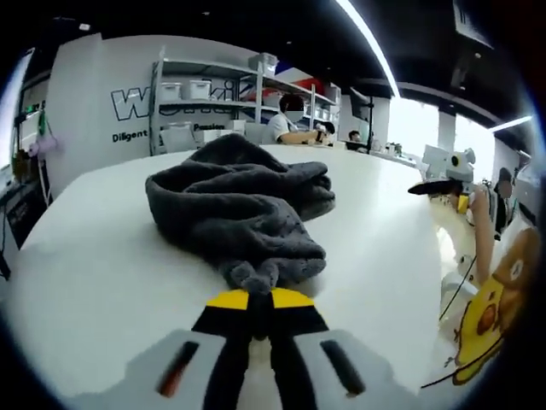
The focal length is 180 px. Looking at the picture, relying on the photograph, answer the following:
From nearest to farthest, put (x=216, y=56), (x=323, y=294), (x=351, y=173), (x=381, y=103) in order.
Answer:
(x=323, y=294)
(x=351, y=173)
(x=216, y=56)
(x=381, y=103)

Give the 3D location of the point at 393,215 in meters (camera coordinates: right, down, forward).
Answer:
(0.261, 0.019, 0.310)

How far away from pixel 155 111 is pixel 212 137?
33.89 inches

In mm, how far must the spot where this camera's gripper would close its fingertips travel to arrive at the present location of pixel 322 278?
71

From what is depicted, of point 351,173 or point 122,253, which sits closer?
point 122,253

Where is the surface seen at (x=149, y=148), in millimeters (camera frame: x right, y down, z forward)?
(-1632, -799, 2000)

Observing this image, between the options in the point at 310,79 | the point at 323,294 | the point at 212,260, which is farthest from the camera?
the point at 310,79

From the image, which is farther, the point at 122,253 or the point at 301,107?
the point at 301,107

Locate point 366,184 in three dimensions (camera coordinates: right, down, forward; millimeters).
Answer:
(315, -72, 518)

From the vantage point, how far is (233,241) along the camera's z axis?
16.9cm

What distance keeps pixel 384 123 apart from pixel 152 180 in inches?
262.38

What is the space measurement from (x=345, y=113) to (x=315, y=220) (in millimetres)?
5976

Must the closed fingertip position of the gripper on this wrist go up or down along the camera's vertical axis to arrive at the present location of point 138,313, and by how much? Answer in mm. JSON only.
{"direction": "down", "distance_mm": 41}

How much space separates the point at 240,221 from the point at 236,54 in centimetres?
353.6

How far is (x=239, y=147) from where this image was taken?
30.9cm

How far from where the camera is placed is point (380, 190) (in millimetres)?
464

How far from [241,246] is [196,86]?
2239 millimetres

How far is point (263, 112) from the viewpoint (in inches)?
116.85

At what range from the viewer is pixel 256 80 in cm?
254.4

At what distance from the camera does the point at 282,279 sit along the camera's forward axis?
147 mm

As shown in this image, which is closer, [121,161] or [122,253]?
[122,253]

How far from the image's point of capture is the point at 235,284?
0.475 feet

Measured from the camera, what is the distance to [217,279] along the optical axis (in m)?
0.158

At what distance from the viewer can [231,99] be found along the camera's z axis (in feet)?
8.727

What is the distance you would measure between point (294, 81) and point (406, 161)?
3.092 m

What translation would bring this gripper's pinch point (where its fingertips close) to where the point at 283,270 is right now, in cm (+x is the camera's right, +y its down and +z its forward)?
(1.5, 0.4, 2.3)

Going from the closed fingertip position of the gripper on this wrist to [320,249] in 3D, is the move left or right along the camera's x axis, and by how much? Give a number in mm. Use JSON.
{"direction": "right", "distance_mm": 51}
